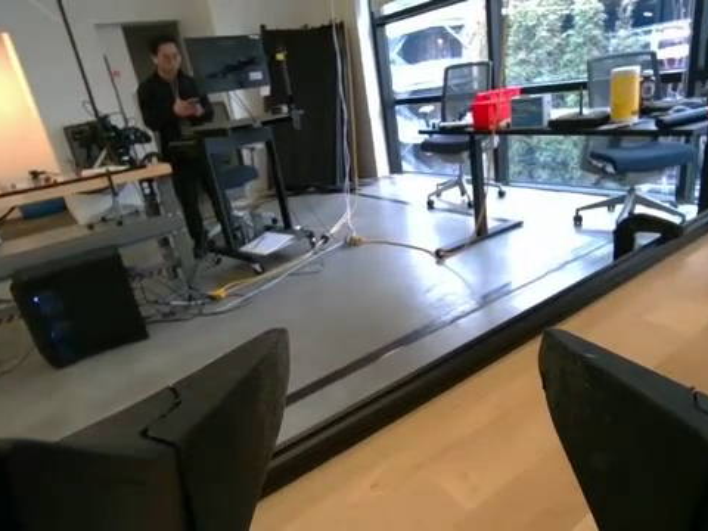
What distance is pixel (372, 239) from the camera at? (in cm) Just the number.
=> 352.1
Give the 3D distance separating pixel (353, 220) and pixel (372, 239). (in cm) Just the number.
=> 63.8
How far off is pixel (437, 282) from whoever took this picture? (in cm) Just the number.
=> 266.8
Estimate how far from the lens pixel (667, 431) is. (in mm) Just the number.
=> 64
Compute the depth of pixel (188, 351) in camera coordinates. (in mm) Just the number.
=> 2331
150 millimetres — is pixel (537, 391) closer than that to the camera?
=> nope
